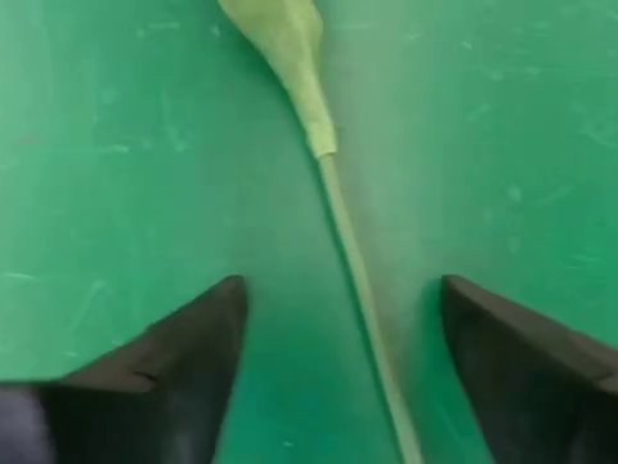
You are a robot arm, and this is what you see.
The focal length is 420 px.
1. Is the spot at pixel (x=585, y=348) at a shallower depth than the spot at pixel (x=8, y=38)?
yes
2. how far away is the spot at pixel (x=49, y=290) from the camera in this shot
About 9.9 cm from the camera.
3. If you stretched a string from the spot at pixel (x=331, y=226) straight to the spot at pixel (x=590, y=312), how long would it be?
About 6.7 cm apart.
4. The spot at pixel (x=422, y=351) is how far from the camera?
The depth is 9.9 cm.
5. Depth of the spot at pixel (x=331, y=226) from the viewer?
Close to 10.5 cm.
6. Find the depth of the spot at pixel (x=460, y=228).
About 10.7 cm from the camera.
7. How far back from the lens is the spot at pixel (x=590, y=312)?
Maybe 10.4 cm.
